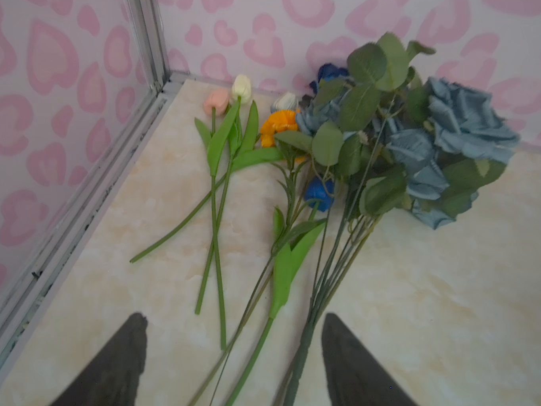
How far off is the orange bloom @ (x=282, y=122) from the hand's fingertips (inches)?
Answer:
Around 11 in, I'd say.
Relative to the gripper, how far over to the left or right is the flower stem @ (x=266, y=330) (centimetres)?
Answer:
Roughly 4 cm to the right for the flower stem @ (x=266, y=330).
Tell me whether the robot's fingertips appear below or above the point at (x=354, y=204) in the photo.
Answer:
In the photo, the robot's fingertips are below the point at (x=354, y=204).
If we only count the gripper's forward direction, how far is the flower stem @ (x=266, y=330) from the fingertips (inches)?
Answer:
About 4 in.
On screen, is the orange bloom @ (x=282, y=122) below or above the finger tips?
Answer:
The orange bloom @ (x=282, y=122) appears above the finger tips in the frame.
